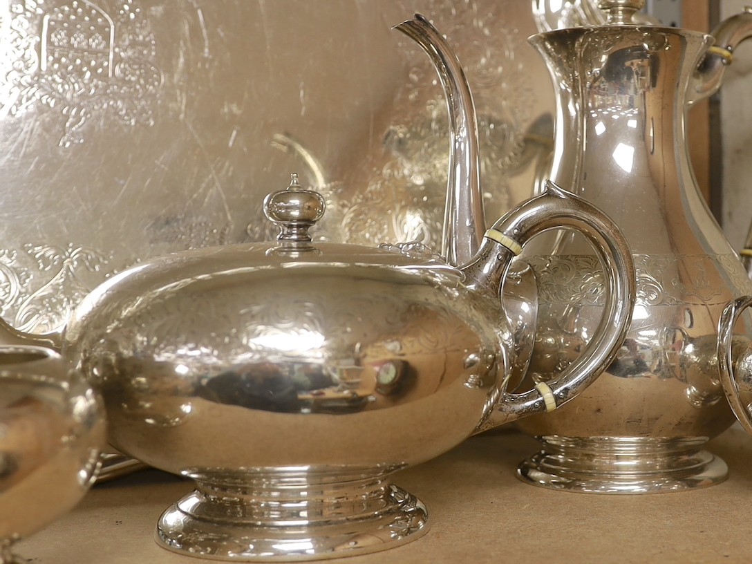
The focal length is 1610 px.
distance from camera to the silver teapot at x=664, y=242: 75.5 cm
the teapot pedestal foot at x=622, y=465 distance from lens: 74.9 cm
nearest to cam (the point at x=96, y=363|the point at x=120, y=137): the point at x=96, y=363
